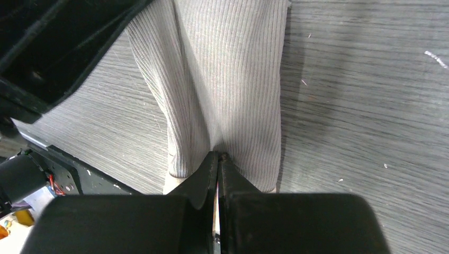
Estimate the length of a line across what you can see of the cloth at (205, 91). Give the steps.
Physical size ~ 7.5 cm
Edges: (150, 89), (280, 96)
Apparent size = sqrt((280 - 150)**2 + (96 - 89)**2) = 130 px
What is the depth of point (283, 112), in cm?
12.6
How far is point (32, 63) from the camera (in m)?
0.08
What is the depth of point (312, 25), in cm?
10.1
